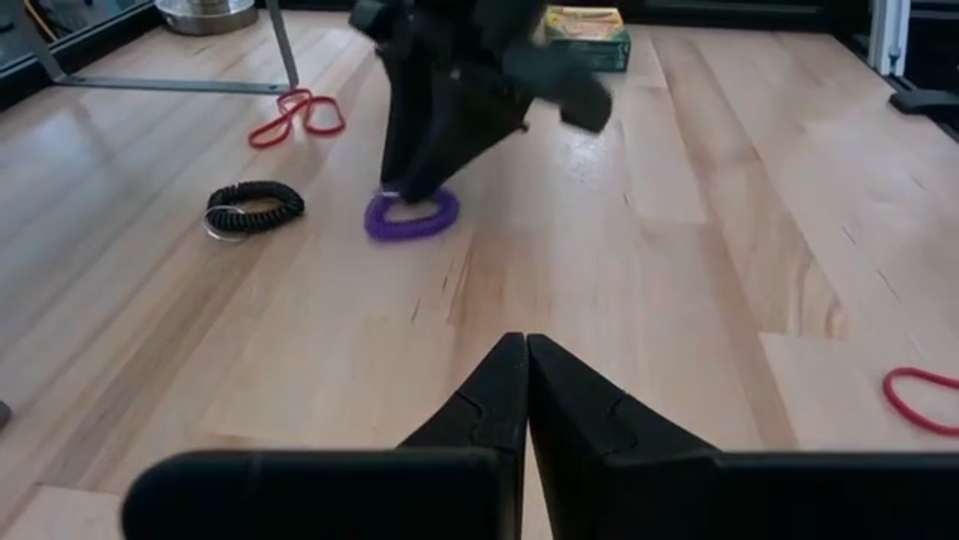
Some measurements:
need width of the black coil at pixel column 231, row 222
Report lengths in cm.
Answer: about 5.0 centimeters
